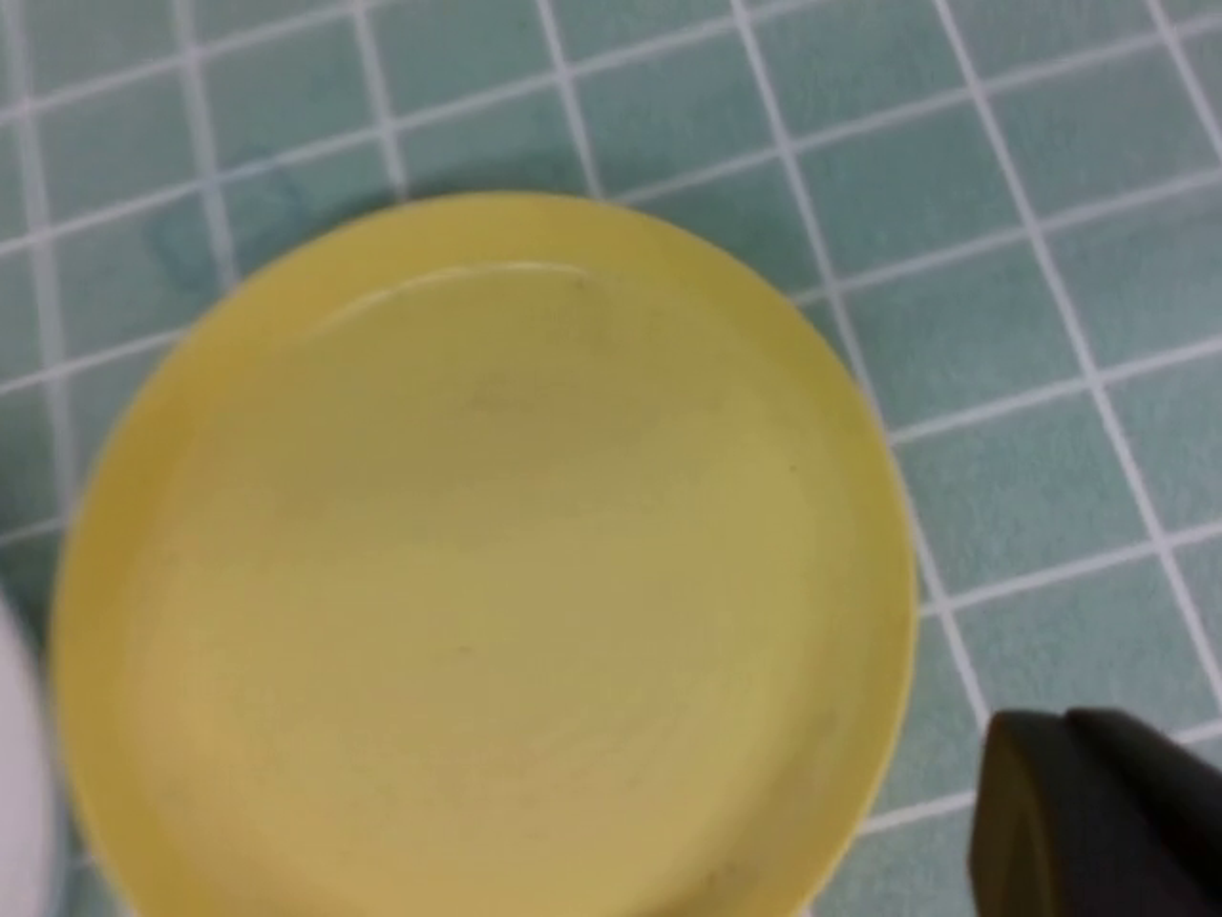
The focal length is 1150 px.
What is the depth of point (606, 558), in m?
0.267
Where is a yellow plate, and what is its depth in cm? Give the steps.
Pixel: (485, 581)
Opposite edges: (67, 555), (909, 555)
Size in pixels = 909 - 67 = 842 px
True size ≈ 18.7 cm
Distance from the camera = focal length * true size / size in pixels = 1150 * 18.7 / 842 = 25.5 cm
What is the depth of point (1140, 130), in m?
0.284
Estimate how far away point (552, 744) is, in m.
0.257
